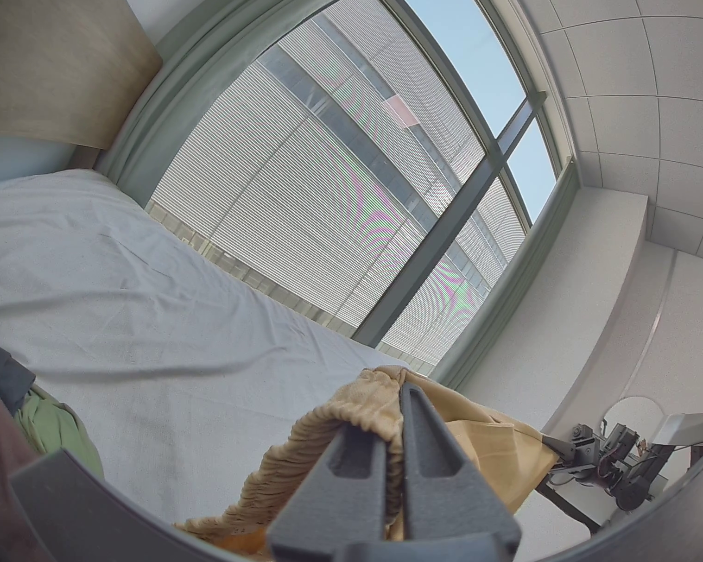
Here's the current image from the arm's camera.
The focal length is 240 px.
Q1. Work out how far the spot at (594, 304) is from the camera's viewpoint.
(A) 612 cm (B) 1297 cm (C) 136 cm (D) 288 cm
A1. C

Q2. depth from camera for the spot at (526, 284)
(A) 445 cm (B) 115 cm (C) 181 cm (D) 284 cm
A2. C

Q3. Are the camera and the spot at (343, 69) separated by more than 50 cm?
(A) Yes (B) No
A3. A

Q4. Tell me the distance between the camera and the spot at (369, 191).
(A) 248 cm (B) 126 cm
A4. B

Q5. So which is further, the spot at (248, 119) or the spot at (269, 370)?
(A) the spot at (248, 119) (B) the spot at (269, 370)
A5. A

